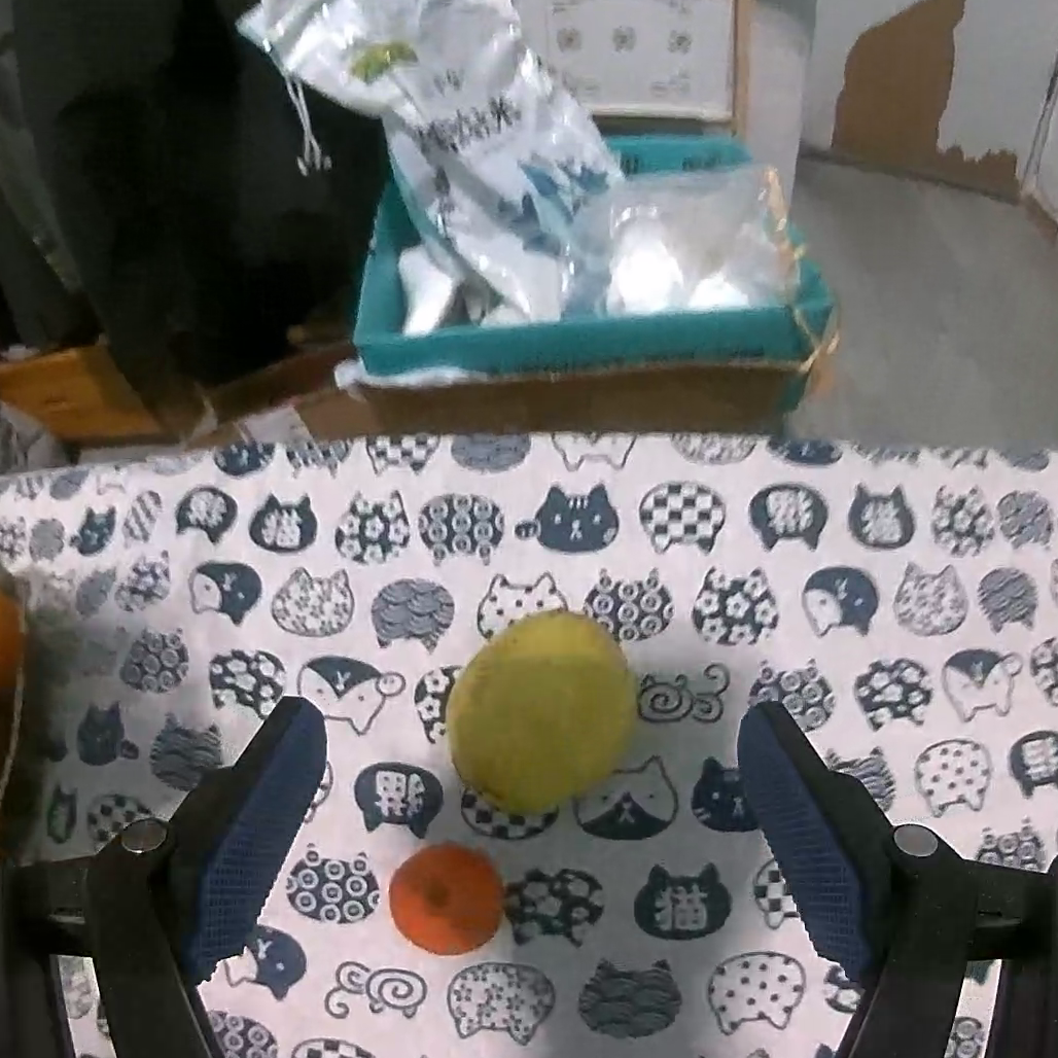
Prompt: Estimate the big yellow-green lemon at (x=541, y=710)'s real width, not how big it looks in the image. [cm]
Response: ~7.4 cm

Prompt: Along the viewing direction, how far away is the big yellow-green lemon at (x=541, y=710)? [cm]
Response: ~21.7 cm

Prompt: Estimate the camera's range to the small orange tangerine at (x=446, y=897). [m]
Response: ~0.196 m

